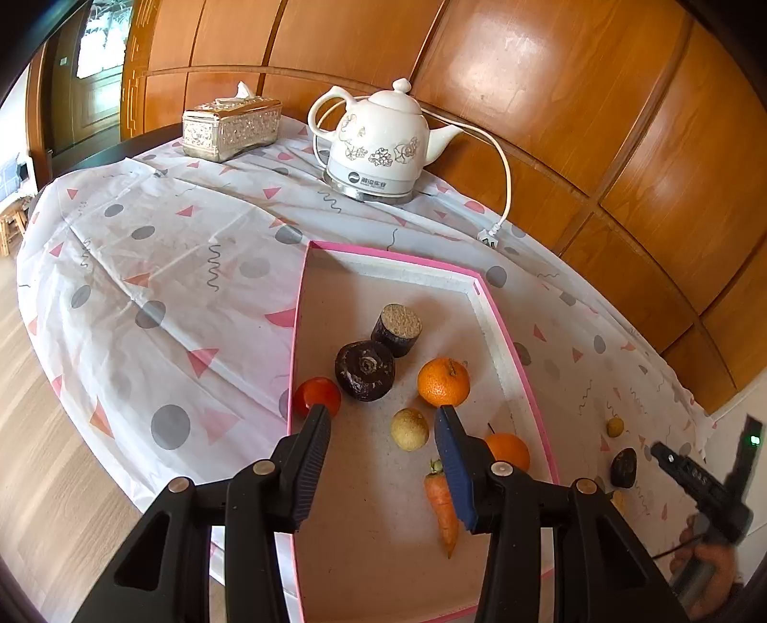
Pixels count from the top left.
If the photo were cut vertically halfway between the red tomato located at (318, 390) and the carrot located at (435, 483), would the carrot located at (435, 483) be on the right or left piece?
right
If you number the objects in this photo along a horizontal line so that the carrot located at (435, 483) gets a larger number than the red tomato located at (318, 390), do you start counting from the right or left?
left
